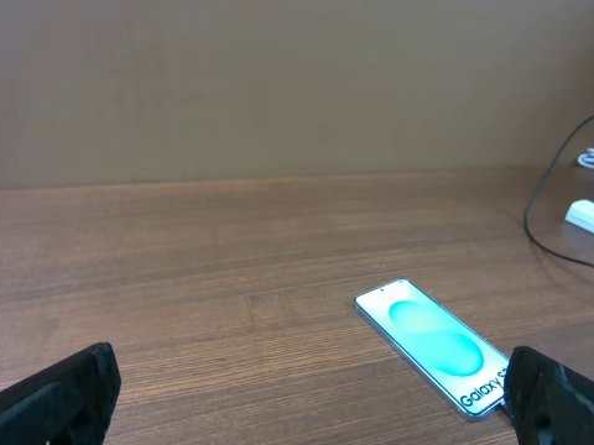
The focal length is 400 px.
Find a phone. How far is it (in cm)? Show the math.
Position in the image: (462, 365)
Endpoints: (382, 285), (501, 402)
Size in pixels = √((501 - 382)² + (402 - 285)²) = 167 px
Physical size ≈ 14.4 cm
Distance from the camera = focal length · physical size / size in pixels = 400 · 14.4 / 167 = 34.5 cm
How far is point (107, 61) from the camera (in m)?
0.494
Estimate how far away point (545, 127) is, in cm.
75.3
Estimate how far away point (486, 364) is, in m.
0.322
